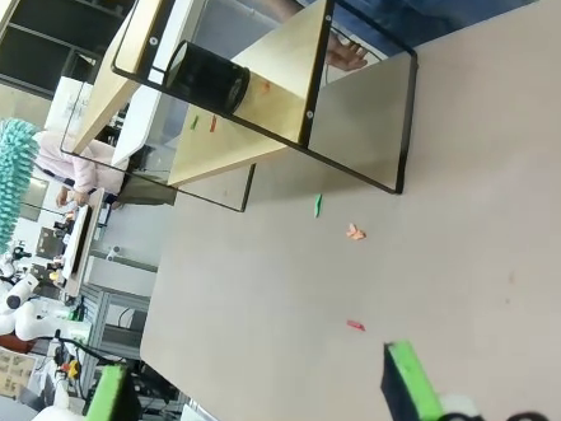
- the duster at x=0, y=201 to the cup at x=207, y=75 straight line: 19 in
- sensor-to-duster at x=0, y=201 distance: 30 in
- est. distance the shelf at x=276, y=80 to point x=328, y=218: 8 in
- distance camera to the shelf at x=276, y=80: 22 in
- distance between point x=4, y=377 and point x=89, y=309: 44 in
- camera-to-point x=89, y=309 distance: 99 in
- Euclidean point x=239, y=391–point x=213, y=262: 12 in
